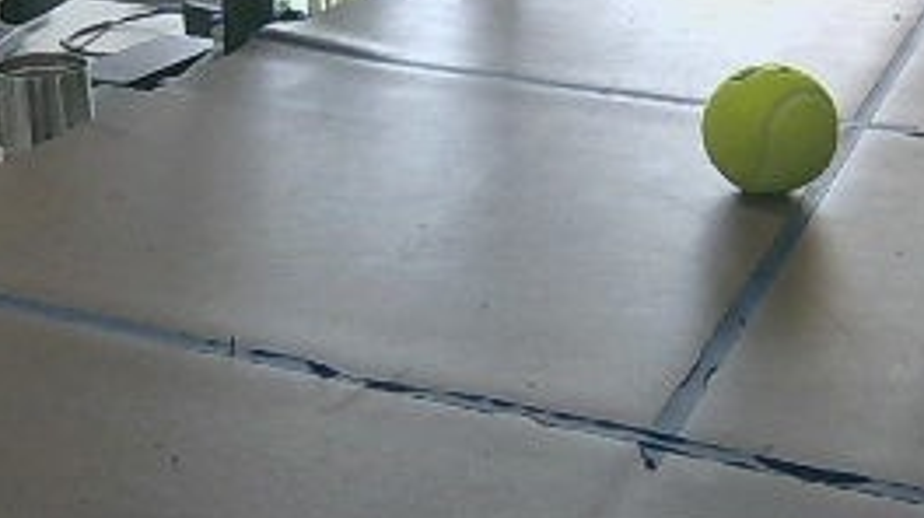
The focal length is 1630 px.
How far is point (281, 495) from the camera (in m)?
0.55
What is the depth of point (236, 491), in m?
0.55
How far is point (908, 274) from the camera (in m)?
0.73
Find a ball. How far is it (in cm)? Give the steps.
Location: (768, 120)
Endpoints: (701, 127), (838, 127)
Size in the image = 838 - 701 = 137 px
Real size ≈ 6.7 cm
Depth = focal length · real size / size in the image = 1630 · 6.7 / 137 = 79.7 cm
